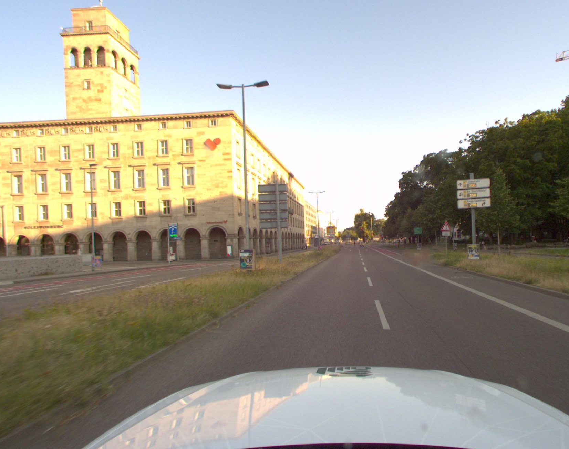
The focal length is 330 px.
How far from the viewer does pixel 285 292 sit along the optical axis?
10.5 m

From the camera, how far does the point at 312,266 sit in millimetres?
20454

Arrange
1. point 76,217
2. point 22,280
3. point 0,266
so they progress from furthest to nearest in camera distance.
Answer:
point 76,217 → point 0,266 → point 22,280

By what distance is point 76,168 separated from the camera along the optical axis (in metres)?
53.0

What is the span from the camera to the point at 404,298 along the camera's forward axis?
8.65 meters

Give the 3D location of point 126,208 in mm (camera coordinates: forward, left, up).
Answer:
(51268, 21478, 2040)

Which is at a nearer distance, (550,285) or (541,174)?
(550,285)

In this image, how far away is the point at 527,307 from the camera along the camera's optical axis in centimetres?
678

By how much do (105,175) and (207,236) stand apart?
55.1 feet

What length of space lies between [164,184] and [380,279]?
150 feet

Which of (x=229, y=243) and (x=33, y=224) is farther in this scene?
(x=33, y=224)

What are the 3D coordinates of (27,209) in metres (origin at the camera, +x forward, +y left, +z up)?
(54.34, 35.63, 1.89)

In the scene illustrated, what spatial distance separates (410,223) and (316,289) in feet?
168

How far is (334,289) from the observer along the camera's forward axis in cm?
1100

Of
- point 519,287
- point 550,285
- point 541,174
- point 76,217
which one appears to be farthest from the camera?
point 76,217

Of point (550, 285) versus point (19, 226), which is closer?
point (550, 285)

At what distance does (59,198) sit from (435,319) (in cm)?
5835

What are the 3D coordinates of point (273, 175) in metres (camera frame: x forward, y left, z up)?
(72.70, 1.73, 10.12)

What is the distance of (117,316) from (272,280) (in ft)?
22.6

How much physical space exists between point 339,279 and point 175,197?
4024 centimetres

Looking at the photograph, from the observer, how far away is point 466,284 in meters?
11.0

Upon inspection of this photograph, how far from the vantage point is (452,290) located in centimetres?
983

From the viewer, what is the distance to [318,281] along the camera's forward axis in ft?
44.4
